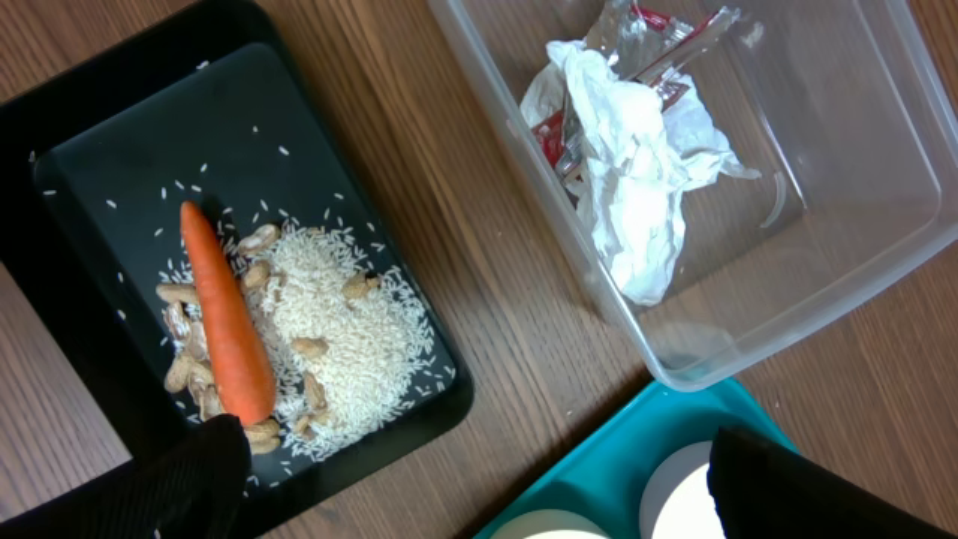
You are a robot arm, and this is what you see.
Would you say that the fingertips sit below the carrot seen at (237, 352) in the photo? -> Yes.
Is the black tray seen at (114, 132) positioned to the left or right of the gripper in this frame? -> I'd say left.
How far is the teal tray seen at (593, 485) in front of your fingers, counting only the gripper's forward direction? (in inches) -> 6.3 in from the fingertips.
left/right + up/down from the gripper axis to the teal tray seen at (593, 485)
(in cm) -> Move the gripper 7.7 cm right and 20.3 cm down.
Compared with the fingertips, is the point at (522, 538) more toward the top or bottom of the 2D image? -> The point at (522, 538) is closer to the bottom edge than the fingertips.
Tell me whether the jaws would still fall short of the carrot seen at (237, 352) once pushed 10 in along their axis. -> No.
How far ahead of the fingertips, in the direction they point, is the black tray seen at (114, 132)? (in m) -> Estimated 0.225 m.
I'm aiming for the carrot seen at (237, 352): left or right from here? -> My answer: left.
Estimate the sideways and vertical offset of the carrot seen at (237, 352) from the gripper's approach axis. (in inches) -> In the gripper's own frame, pointing the fingers straight at the carrot seen at (237, 352) calls for a shift of 5.5 in left and 3.7 in down.
